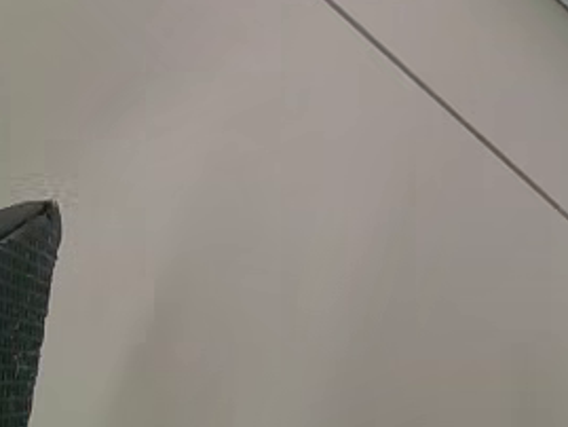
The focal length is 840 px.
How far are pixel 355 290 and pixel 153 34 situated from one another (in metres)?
0.082

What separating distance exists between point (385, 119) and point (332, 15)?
35mm

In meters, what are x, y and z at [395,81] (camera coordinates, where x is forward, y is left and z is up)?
(0.243, -0.033, 0.039)

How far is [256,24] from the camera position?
0.227m

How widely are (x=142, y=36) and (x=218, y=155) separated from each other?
36mm

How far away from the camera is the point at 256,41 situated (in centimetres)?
22.5

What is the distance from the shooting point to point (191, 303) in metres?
0.183

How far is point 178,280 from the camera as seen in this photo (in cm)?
18.4

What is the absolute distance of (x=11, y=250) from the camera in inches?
3.36

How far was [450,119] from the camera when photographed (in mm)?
248

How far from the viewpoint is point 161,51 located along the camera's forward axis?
0.683ft

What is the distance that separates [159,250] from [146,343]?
0.072ft

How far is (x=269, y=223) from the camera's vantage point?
20.3 centimetres

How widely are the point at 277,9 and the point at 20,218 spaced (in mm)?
156

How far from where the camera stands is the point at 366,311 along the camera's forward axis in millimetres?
205

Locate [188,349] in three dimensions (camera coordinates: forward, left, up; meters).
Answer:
(0.178, 0.020, -0.029)

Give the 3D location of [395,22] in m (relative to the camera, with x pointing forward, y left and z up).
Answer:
(0.254, -0.034, 0.059)
